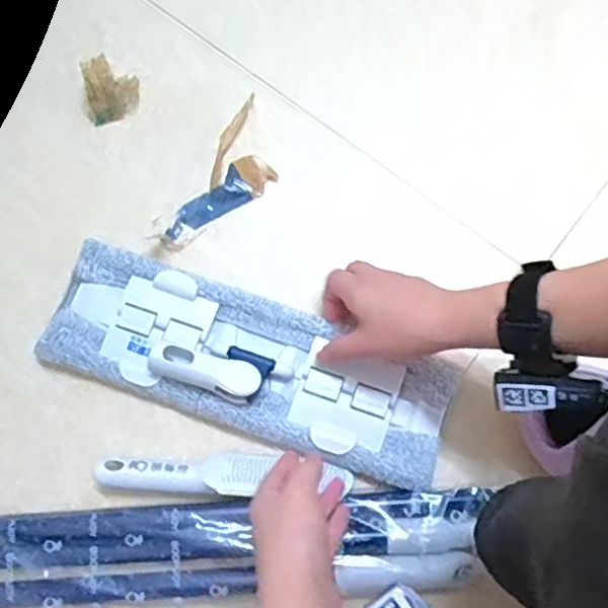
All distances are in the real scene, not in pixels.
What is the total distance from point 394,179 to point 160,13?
1.003ft

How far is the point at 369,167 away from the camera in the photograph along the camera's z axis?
0.621 metres

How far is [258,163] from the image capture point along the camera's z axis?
0.613m

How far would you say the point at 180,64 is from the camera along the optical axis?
651 millimetres

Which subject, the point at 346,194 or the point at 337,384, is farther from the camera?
the point at 346,194

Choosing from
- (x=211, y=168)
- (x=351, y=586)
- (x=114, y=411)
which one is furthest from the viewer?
(x=211, y=168)

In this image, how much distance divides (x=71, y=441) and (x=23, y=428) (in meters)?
0.044

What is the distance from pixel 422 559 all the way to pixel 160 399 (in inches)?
10.24

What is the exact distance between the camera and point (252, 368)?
0.536m

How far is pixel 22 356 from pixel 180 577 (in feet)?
0.791

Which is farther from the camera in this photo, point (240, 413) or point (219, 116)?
point (219, 116)

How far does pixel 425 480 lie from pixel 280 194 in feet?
0.974

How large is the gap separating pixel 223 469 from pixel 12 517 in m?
0.179

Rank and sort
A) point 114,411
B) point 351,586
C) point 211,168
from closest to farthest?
point 351,586 → point 114,411 → point 211,168

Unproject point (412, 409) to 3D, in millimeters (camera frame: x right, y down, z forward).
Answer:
(95, 92, 550)

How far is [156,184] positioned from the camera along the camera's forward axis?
627 mm

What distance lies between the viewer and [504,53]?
2.337 feet

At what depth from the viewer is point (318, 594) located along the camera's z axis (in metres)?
0.357

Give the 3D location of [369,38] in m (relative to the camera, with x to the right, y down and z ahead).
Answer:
(0.073, -0.298, 0.707)

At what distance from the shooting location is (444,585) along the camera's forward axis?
0.523 meters

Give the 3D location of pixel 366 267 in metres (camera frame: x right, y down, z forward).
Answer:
(0.054, -0.032, 0.542)

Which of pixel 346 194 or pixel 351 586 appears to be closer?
pixel 351 586

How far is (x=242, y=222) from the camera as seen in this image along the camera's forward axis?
607 mm
